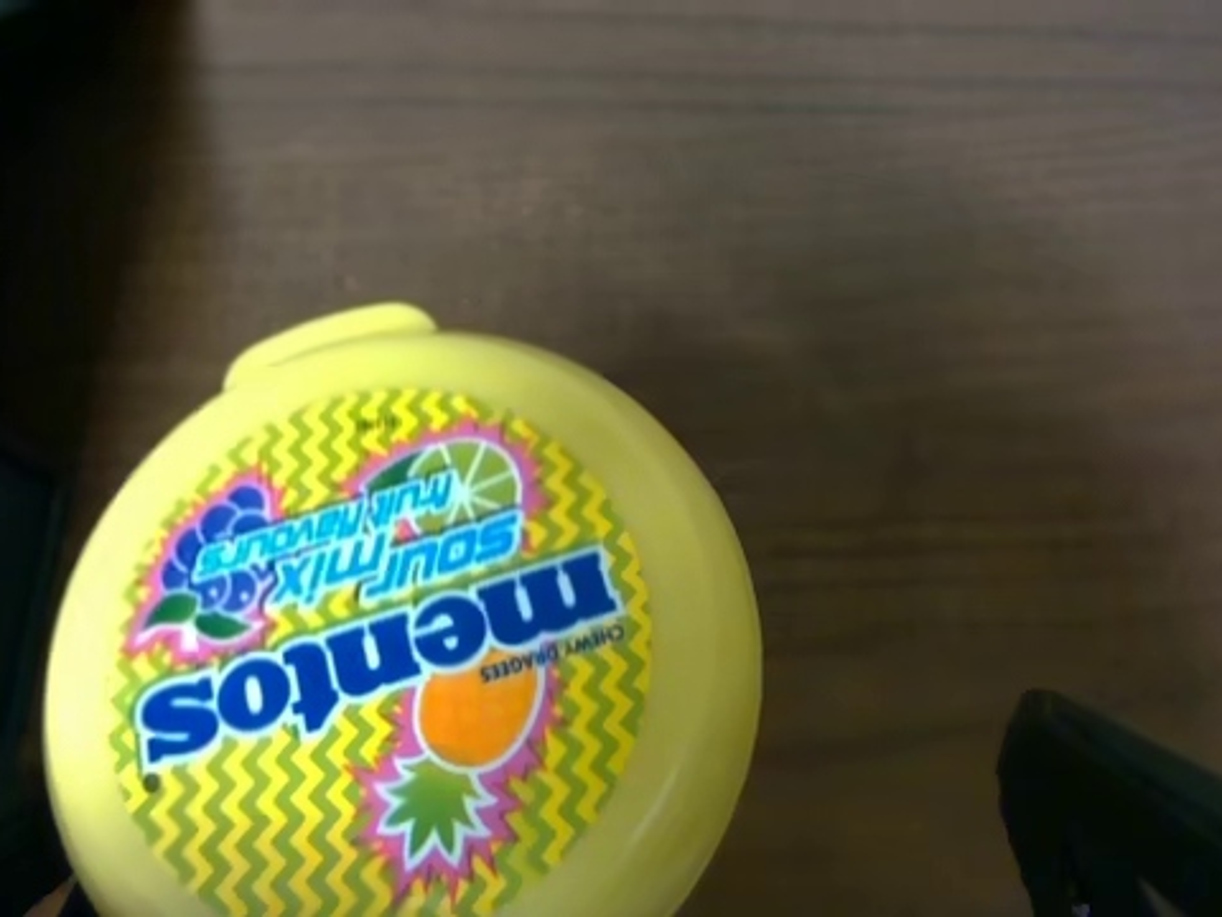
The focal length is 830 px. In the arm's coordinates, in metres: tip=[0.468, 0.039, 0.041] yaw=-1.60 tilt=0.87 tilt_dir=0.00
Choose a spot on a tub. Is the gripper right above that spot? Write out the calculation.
Tub: pixel (416, 663)
Where the gripper would land: (594, 758)
Error right in the picture ≈ -0.011 m
Error up in the picture ≈ 0.003 m
Picture right, in the arm's axes = (cos(yaw), sin(yaw)) = (cos(-1.60), sin(-1.60)) = (-0.029, -1.000)
Picture up, in the arm's axes = (-sin(yaw), cos(yaw)) = (1.000, -0.029)
Move = error right × picture right + error up × picture up = -0.011 × (-0.029, -1.000) + 0.003 × (1.000, -0.029) = (0.003, 0.011) m
Target = tip + move = (0.468, 0.039) + (0.003, 0.011) = (0.471, 0.050) m
Length of the move = √(0.003² + 0.011²) = 0.011 m
Lined up (within 0.02 m)? 0.011 < 0.02, so yes
